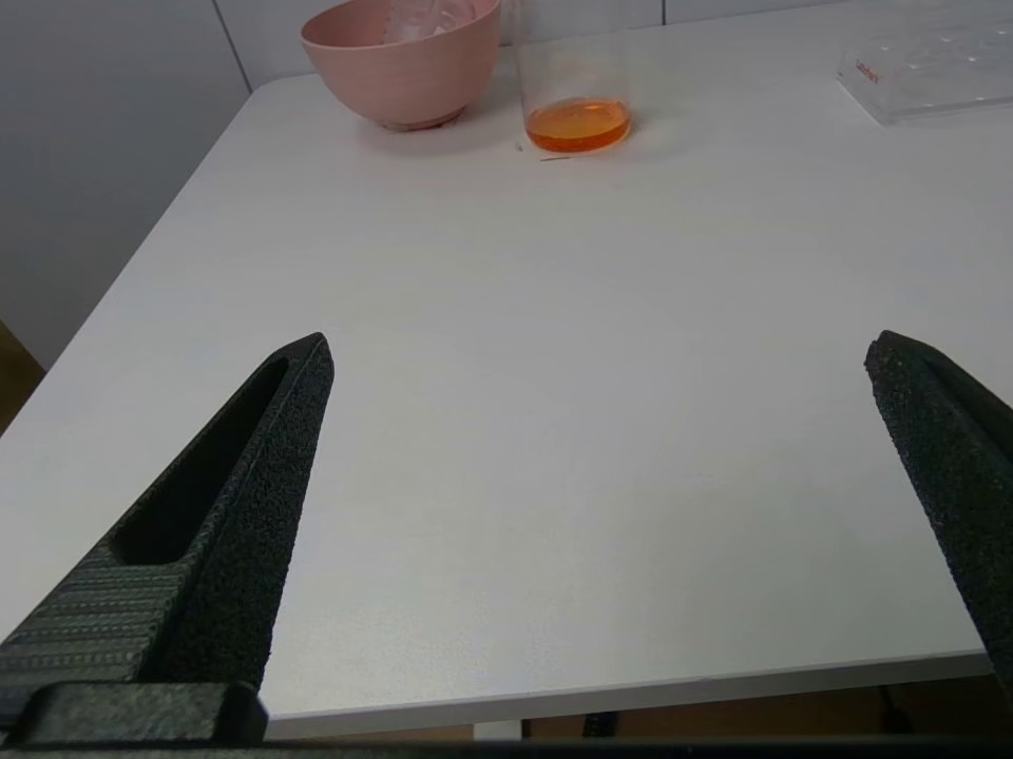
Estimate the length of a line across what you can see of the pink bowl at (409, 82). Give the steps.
Physical size ≈ 12.6 cm
Edges: (314, 65), (494, 65)
Apparent size = 494 − 314 = 180 px
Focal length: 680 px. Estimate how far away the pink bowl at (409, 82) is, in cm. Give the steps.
Depth = focal length × physical size / apparent size = 680 × 12.6 / 180 = 47.6 cm
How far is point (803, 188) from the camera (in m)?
0.393
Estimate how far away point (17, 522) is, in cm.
29.1
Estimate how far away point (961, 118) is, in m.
0.424
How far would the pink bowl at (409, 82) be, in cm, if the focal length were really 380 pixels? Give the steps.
Depth = focal length × physical size / apparent size = 380 × 12.6 / 180 = 26.6 cm
